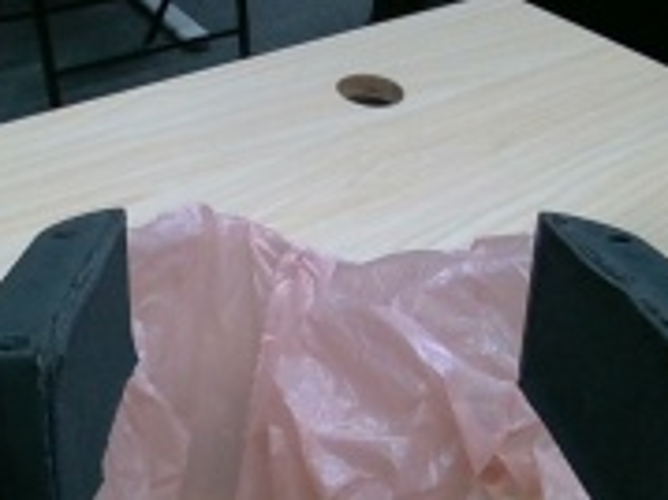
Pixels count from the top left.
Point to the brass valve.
I can't answer that: there isn't a brass valve in the photo.

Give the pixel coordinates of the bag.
(x=348, y=419)

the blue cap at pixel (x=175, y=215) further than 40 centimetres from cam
The camera can't see the blue cap from here.

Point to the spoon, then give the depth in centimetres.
The camera can't see the spoon from here.

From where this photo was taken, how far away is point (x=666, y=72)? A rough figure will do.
68 centimetres.

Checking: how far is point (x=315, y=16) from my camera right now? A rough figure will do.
216 centimetres.

